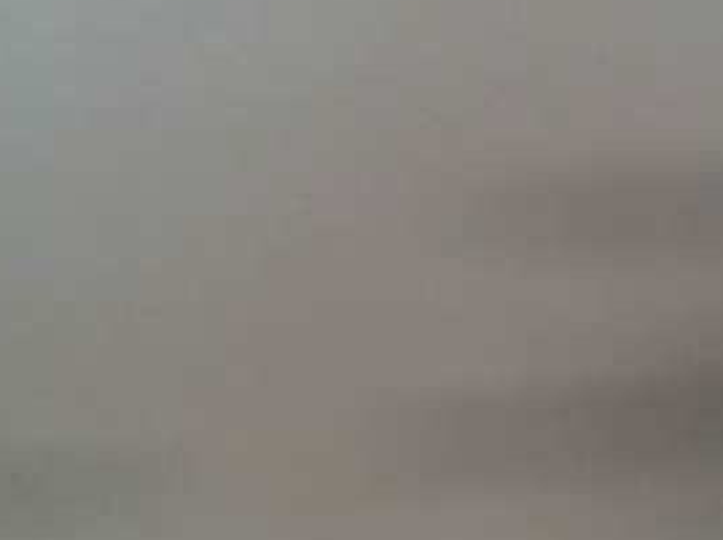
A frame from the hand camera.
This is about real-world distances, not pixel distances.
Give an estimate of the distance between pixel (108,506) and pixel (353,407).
10.4 centimeters

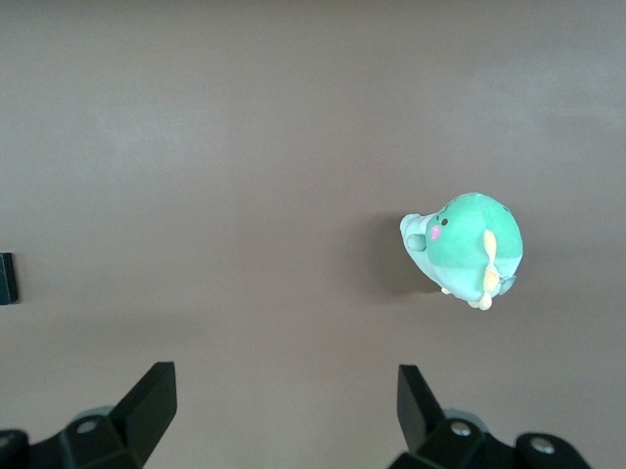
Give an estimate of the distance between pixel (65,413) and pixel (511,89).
88.9 centimeters

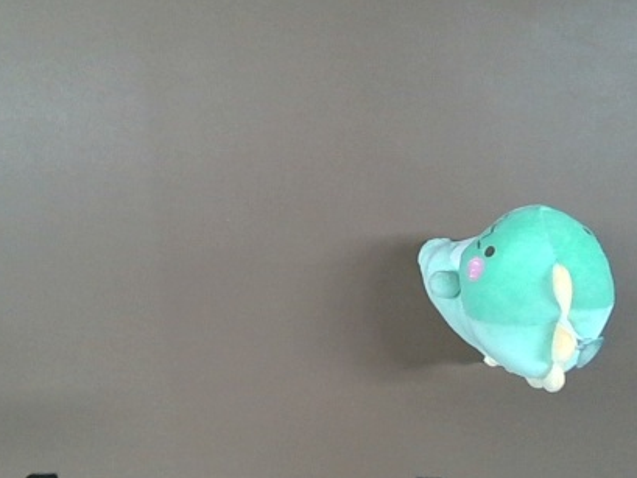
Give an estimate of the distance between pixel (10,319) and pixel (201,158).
25.3 centimeters

